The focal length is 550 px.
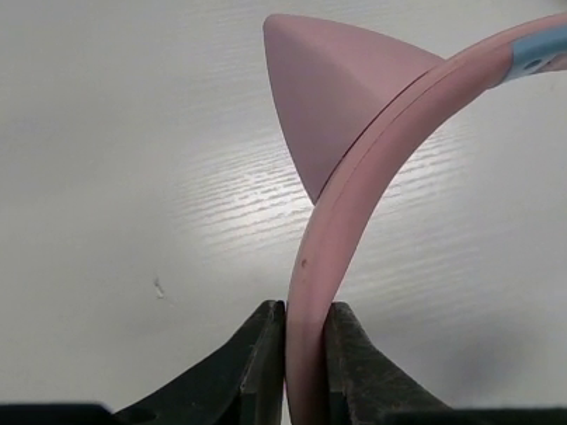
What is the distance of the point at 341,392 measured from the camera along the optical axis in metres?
0.083

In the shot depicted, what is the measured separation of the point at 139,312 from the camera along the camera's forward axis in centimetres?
25.8

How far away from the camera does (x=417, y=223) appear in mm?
284

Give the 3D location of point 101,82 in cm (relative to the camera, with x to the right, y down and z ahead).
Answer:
(-9.1, -6.5, 29.0)

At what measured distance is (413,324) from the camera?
268 millimetres

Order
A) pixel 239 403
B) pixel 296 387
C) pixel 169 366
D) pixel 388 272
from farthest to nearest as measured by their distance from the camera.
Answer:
pixel 388 272 → pixel 169 366 → pixel 296 387 → pixel 239 403

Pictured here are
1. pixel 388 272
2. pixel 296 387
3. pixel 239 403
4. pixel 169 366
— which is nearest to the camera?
pixel 239 403

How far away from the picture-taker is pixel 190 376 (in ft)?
0.305

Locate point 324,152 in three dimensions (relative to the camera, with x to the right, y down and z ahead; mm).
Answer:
(11, -15, 139)

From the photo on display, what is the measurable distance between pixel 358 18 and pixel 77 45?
0.151 metres

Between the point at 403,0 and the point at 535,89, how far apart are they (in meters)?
0.093

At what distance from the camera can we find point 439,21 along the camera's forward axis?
1.055ft

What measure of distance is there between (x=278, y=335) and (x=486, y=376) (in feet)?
0.603

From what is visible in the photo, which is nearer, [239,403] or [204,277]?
[239,403]

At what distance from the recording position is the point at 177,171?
0.919ft

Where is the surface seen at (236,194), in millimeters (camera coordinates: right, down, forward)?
(-23, -9, 279)

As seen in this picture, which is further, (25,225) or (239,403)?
(25,225)

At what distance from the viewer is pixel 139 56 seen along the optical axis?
0.972 feet

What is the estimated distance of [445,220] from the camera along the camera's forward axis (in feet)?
0.937

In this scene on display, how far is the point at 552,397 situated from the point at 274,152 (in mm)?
190

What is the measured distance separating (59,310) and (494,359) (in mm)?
211

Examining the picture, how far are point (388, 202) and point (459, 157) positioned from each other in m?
0.050

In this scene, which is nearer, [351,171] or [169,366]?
[351,171]
